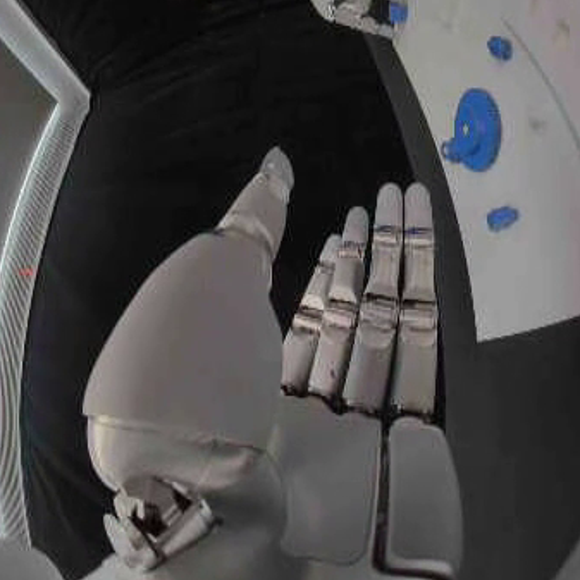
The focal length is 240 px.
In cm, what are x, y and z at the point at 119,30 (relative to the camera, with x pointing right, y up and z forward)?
(-101.0, 127.5, 80.6)

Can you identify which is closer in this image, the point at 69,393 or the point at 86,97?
the point at 69,393

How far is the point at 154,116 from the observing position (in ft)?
2.830

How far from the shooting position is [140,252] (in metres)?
0.722

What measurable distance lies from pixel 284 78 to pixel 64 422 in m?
1.474

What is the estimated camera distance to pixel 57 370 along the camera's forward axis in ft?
2.103

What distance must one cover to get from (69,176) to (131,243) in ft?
2.390

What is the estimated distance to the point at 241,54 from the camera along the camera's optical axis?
2.924ft

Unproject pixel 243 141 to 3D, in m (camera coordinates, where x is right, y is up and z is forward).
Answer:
(-0.162, 0.433, 0.772)

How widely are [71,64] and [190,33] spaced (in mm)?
937

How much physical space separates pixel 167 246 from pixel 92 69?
4.628ft

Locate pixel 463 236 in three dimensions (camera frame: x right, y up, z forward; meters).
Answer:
(0.187, 0.040, 0.213)

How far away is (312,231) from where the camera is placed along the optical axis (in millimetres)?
667

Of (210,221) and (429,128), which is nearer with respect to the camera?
(429,128)

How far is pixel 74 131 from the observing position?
894 mm

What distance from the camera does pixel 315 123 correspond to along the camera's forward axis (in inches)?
29.77

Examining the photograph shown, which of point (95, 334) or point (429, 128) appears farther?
point (95, 334)

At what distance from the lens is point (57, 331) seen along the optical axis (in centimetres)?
67.4

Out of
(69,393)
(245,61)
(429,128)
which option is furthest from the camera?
(245,61)

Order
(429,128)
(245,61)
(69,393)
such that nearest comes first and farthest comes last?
(429,128), (69,393), (245,61)

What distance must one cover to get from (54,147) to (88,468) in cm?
138.0

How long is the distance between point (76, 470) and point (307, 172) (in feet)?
4.098

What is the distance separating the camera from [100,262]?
2.380ft
